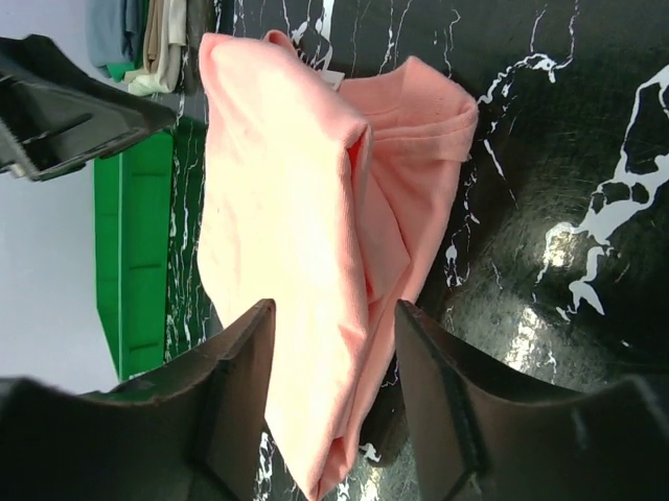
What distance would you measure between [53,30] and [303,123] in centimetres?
66.2

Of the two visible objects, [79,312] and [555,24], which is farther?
[79,312]

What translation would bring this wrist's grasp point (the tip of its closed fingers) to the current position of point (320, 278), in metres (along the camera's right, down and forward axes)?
(-0.007, -0.009, 0.039)

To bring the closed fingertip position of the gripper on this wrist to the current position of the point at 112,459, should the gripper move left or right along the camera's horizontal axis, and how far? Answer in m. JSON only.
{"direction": "left", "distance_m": 0.025}

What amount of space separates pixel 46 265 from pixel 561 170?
0.832m

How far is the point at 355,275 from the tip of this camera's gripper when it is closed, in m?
0.023

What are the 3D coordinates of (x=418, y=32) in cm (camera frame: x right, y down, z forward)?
(3.7, -10.4, 19.0)

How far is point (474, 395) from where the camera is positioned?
0.217 ft

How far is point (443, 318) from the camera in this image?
0.189 metres

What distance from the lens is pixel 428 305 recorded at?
196mm

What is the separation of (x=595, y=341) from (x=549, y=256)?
33 millimetres

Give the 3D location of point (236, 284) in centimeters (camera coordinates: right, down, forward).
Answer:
(-7.6, 2.2, 30.4)

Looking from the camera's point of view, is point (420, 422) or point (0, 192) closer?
point (420, 422)

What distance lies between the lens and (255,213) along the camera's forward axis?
25.7cm

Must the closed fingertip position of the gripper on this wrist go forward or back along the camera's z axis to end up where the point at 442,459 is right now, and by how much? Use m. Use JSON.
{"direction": "back", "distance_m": 0.068}

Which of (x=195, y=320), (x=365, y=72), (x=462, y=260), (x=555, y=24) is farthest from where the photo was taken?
(x=195, y=320)

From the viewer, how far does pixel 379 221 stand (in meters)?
0.178

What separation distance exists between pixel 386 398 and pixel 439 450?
0.473 feet

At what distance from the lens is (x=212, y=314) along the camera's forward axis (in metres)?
0.433

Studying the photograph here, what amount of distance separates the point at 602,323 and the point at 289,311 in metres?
0.154

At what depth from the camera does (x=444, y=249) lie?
0.186m

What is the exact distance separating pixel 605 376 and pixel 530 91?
0.104 m

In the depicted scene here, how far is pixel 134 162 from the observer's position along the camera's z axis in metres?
0.478

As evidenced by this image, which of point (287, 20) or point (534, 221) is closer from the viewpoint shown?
point (534, 221)

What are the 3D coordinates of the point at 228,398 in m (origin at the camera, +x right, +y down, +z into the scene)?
(-0.023, 0.030, 0.084)

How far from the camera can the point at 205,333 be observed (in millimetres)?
456

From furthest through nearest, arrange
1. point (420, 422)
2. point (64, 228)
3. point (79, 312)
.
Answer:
point (79, 312)
point (64, 228)
point (420, 422)
